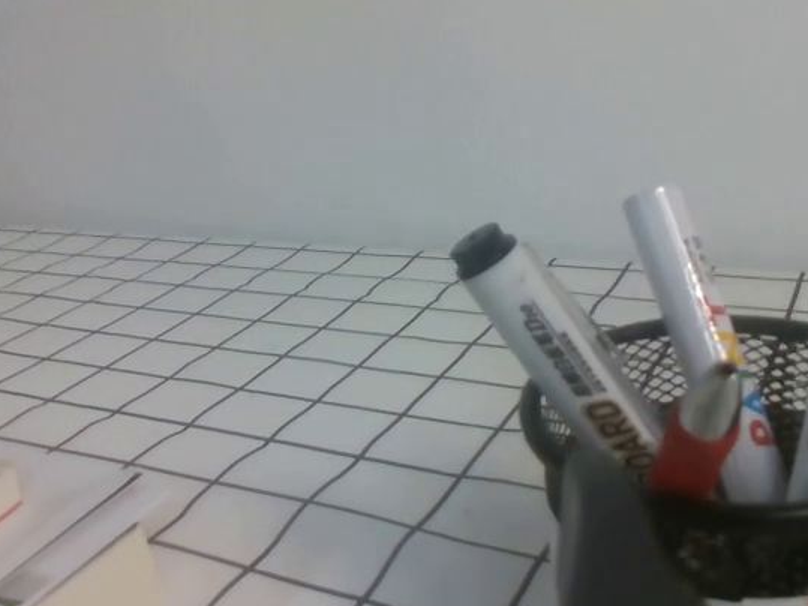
Operator: open gripper how much for the black cap near (478,251)? Measure in inches. Reply in plain English.
Robot: For the black cap near (478,251), the width is 0.5 inches.
Operator: How do the red pen and the black cap near (478,251) compare, which is closer to the camera? Reply in plain English.
Robot: Out of the red pen and the black cap near (478,251), closest to the camera is the red pen.
